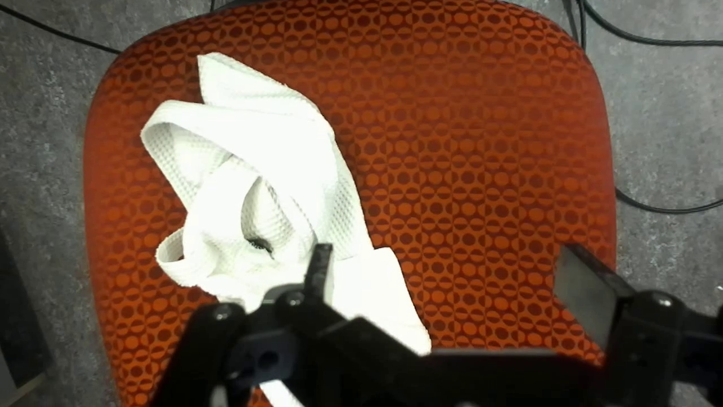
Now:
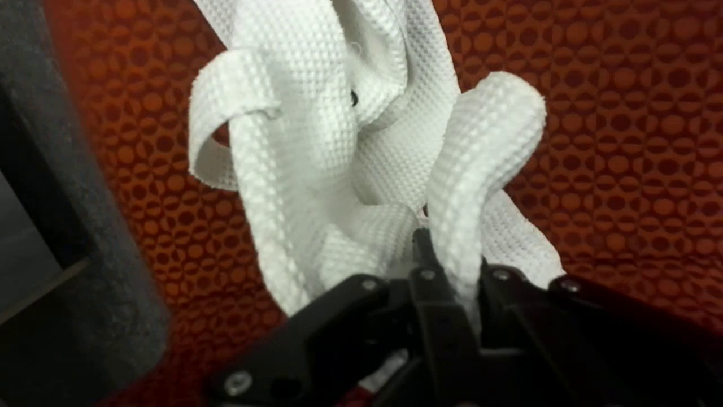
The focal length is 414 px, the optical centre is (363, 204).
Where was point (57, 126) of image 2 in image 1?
[39, 245]
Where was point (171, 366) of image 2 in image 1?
out of view
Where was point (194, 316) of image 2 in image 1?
out of view
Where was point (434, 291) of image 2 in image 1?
on the gripper
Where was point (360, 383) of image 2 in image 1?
on the gripper
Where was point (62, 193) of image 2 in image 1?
[30, 307]
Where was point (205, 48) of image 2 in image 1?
hidden
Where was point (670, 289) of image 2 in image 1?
out of view
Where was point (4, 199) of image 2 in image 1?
out of view
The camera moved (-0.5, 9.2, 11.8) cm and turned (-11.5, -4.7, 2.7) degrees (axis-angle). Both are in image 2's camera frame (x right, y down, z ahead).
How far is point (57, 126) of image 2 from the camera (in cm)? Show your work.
Match in image 1: (39, 245)
Lens distortion: small
Without the rotation = (39, 245) rotated by (11.5, 4.7, -2.7) degrees = (92, 175)
Shift in y = 175 − 126 = 49 px
Pixels from centre = 175 − 204 = -29 px
Depth = (focal length × move down − pixels from centre × move ahead) / shift = (414 × 9.2 − (-29) × 11.8) / 49 = (3808.8 − (-342.2)) / 49 = 4151 / 49 = 84.7 cm
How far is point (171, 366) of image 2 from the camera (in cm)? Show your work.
Match in image 1: out of view, so can't triangulate
Depth ≈ 32.6 cm
